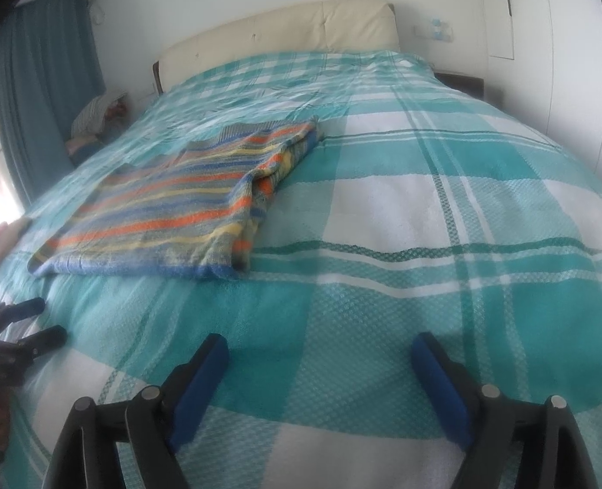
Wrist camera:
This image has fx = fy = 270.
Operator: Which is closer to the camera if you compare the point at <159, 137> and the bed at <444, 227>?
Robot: The bed at <444, 227>
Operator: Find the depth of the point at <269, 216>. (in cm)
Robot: Approx. 17.2 cm
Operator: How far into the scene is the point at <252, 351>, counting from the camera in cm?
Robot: Approx. 10.2 cm
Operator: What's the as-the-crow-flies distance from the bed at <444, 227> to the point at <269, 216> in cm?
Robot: Approx. 10.8 cm
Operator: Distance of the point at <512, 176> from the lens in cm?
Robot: Approx. 15.3 cm
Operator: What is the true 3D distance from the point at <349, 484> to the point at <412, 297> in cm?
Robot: Approx. 7.8 cm
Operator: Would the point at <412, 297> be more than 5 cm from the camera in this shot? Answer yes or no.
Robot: Yes
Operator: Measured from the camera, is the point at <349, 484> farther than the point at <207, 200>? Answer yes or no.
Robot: No
